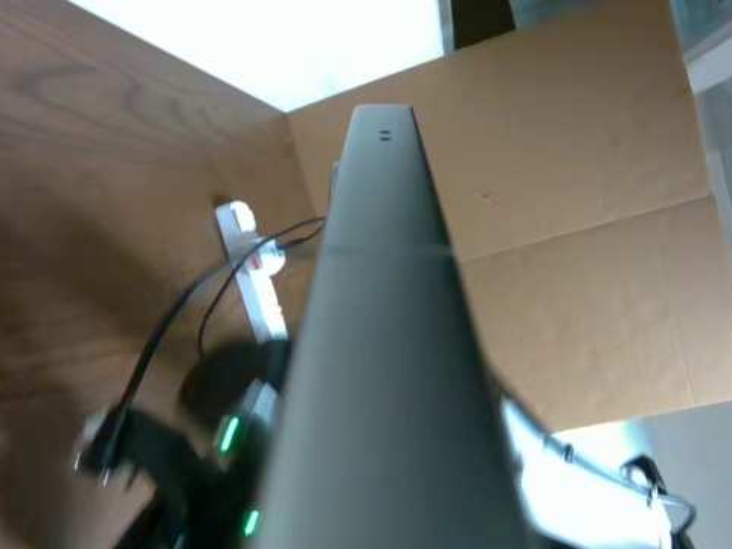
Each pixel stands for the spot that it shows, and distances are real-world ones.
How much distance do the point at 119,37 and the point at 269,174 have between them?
36.2 centimetres

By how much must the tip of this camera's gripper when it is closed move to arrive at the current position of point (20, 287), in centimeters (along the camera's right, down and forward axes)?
(-25.1, -2.5, 27.1)

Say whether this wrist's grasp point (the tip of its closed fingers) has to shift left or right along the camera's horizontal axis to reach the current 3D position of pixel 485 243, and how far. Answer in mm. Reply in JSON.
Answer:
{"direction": "right", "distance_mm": 242}

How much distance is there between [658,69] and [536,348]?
0.575m

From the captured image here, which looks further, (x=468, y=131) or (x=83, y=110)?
(x=468, y=131)

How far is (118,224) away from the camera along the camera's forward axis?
1.589ft

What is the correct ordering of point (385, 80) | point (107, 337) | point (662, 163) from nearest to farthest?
1. point (107, 337)
2. point (662, 163)
3. point (385, 80)

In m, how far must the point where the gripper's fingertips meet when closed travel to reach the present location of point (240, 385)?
0.173

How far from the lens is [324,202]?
3.621ft

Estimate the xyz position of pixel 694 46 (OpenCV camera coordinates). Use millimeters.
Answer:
(1521, -1055, 2190)

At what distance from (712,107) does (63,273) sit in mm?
3668

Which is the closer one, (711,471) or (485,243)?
(485,243)

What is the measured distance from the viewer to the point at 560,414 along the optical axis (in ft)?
3.299

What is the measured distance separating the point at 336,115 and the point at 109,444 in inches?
35.10

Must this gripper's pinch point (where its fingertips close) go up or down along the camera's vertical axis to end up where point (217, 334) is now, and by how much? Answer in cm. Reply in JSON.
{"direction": "down", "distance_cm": 3.8}

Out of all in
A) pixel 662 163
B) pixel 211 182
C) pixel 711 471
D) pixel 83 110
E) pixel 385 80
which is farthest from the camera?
pixel 711 471

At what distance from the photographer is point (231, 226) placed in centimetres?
66.9

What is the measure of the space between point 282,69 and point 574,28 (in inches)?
21.53

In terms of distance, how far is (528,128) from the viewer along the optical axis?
95.4 cm

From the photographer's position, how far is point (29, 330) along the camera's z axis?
364 millimetres

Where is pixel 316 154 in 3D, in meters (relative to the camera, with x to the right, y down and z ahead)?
(-0.106, -0.259, 1.083)

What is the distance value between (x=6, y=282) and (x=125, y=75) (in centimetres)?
30.7

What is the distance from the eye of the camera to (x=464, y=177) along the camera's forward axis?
1001 mm

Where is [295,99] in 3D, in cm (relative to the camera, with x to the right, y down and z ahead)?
(-14.5, -36.0, 103.1)

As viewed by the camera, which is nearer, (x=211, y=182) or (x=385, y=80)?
(x=211, y=182)

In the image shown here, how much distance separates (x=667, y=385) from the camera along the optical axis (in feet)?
3.126

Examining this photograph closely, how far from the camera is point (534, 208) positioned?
97.2 cm
